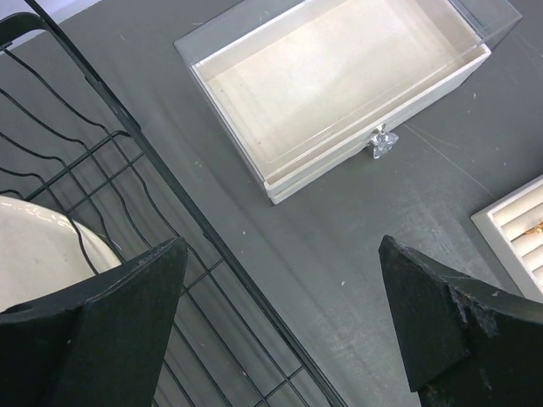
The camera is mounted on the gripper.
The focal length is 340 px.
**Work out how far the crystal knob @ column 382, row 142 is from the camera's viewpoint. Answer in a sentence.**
From the lens, the crystal knob @ column 382, row 142 is about 29.2 centimetres away.

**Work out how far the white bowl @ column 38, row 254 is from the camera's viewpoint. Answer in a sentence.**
From the lens, the white bowl @ column 38, row 254 is about 29.8 centimetres away.

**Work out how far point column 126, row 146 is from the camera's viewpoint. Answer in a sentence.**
From the lens, point column 126, row 146 is about 36.1 centimetres away.

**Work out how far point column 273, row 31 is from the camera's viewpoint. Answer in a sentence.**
From the lens, point column 273, row 31 is about 31.2 centimetres away.

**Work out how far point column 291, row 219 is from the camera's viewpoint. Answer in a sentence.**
From the lens, point column 291, row 219 is about 33.9 centimetres away.

